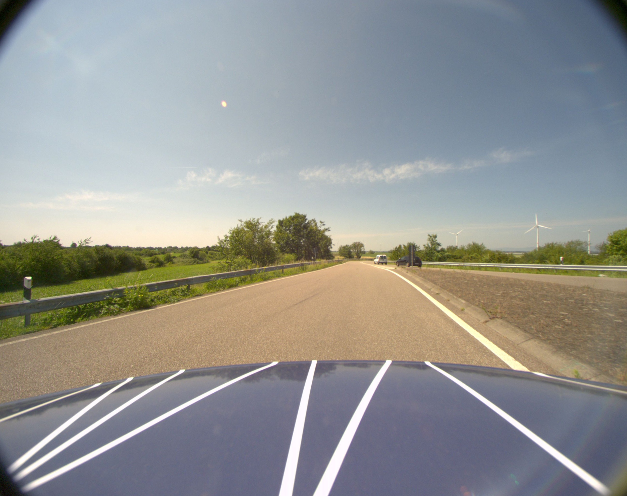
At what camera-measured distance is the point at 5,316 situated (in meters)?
4.49

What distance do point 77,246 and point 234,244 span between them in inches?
1949

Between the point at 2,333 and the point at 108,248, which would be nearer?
the point at 2,333

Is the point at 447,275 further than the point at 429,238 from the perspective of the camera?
No

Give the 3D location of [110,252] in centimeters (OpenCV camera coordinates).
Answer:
(-5044, 46, 5443)

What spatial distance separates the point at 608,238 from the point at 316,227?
224ft

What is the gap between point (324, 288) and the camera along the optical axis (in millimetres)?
9649

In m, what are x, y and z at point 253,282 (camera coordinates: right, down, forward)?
(-3.28, 1.70, 11.86)

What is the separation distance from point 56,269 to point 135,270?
2361 cm

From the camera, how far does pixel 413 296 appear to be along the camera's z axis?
7639 mm

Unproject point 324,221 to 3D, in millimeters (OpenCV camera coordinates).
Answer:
(1862, -5169, 39733)

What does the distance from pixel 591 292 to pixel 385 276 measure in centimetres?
801

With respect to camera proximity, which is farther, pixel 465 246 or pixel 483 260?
pixel 465 246

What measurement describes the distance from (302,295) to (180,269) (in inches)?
2725

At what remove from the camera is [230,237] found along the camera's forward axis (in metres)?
21.1

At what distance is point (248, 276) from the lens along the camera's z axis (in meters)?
11.9

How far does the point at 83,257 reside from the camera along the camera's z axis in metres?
47.4

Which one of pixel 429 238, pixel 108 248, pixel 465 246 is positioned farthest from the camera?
pixel 465 246

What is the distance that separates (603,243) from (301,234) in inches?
3492

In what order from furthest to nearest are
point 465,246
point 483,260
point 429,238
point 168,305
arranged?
point 465,246 > point 429,238 > point 483,260 > point 168,305

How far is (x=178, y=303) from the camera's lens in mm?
7306

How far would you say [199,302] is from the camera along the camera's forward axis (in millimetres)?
7547

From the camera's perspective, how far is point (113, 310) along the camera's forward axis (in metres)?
6.04
